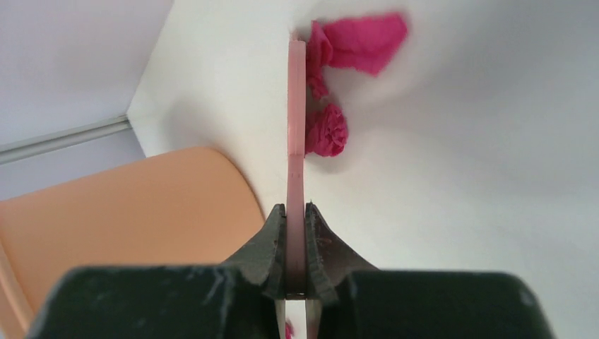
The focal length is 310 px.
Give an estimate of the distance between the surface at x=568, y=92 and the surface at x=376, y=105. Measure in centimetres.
Approximately 10.1 cm
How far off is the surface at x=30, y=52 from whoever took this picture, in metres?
Approximately 0.350 m
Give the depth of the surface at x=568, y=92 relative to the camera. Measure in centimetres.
Approximately 13.6 cm
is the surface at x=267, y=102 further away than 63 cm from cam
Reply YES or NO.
NO
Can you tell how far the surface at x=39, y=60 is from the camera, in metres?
Approximately 0.371 m
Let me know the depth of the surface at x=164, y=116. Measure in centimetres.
Approximately 51.2 cm
